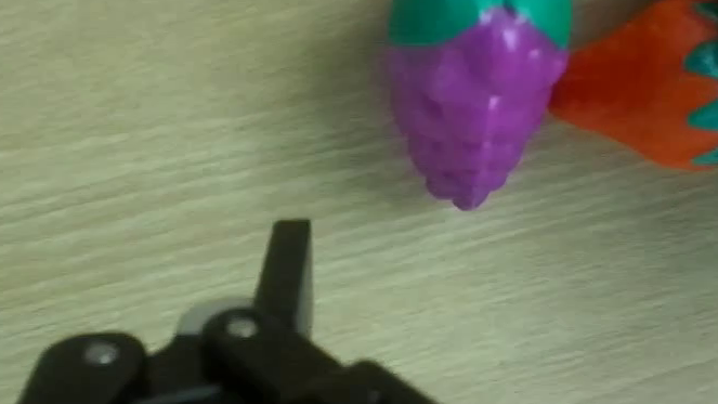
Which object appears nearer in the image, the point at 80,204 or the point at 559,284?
the point at 80,204

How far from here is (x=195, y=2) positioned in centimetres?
20.6

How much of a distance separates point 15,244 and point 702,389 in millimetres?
239

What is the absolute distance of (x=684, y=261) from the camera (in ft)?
0.858

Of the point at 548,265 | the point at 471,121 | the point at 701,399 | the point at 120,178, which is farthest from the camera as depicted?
the point at 701,399

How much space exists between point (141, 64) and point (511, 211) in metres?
0.118

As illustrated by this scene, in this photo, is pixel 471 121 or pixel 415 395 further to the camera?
pixel 471 121

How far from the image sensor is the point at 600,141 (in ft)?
0.777

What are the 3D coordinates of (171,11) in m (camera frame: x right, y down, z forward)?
(-0.049, -0.050, 0.207)

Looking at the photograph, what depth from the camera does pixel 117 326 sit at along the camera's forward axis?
0.841 feet

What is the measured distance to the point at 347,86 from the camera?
0.726 feet

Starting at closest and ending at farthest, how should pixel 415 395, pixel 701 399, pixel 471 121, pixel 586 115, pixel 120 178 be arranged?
pixel 415 395, pixel 471 121, pixel 586 115, pixel 120 178, pixel 701 399

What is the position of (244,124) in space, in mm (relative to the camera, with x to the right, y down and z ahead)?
(-32, -22, 225)

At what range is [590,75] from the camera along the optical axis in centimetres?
19.9

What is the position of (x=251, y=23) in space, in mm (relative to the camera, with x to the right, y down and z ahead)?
(-28, -48, 210)

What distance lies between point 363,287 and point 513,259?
49mm

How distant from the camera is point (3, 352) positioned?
0.258 meters

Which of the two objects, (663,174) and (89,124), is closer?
(89,124)

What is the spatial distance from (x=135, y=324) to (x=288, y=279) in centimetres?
14.0

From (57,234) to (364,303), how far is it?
0.096m

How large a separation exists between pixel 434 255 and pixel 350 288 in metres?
0.029

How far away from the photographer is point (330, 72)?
21.9 cm

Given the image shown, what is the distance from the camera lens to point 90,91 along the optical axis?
0.216 meters
